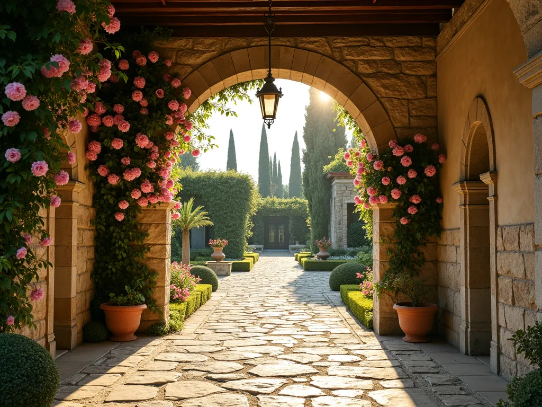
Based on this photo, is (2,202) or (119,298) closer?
(2,202)

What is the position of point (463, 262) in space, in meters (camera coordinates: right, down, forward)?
(2.18, 0.67, 5.93)

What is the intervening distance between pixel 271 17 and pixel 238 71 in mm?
1339

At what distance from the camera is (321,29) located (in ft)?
23.5

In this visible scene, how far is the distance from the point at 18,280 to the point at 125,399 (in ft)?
4.47

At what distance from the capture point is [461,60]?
6156mm

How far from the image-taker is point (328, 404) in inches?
160

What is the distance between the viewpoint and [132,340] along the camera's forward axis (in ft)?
21.5

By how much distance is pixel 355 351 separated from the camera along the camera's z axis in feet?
19.5

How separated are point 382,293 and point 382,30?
3.57 metres

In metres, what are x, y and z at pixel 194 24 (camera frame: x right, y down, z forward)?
(-1.01, -2.36, 6.93)

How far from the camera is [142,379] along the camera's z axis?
475 centimetres

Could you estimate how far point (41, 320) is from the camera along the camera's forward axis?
4969 millimetres

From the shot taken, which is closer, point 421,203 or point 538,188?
point 538,188

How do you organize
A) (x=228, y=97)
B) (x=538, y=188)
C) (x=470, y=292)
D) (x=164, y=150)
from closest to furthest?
(x=538, y=188) < (x=470, y=292) < (x=164, y=150) < (x=228, y=97)

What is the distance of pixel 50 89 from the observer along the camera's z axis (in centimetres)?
403

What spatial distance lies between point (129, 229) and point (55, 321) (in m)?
1.47

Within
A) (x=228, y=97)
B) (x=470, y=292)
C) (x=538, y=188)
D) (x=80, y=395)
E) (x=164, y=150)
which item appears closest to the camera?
(x=538, y=188)

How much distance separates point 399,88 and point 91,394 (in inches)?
210

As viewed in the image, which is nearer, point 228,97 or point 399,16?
point 399,16

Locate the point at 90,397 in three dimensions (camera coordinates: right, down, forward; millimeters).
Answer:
(-1459, 1562, 4230)

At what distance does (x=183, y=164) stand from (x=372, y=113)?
4551 cm

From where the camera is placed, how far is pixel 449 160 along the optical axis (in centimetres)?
667
